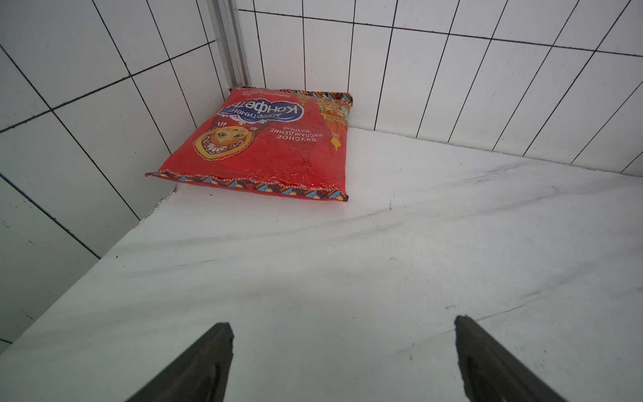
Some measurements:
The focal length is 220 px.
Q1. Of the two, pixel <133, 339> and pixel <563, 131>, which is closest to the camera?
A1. pixel <133, 339>

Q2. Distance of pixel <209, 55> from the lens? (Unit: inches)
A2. 13.8

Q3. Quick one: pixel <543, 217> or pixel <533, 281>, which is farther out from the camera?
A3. pixel <543, 217>

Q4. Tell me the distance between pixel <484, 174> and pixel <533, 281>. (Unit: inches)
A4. 6.1

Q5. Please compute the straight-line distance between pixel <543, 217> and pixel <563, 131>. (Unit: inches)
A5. 6.6

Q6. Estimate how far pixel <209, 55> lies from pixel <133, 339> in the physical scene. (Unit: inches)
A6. 14.3

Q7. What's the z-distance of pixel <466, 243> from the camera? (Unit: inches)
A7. 9.3

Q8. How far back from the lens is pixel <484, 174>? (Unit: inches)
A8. 12.5

